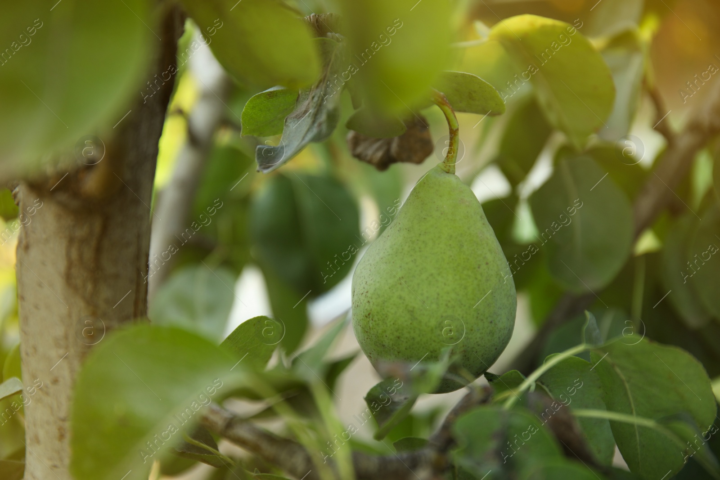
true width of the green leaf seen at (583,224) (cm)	5.1
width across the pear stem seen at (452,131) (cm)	0.4
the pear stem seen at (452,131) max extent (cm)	3.0
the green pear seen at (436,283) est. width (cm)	5.5
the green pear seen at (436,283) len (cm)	7.8
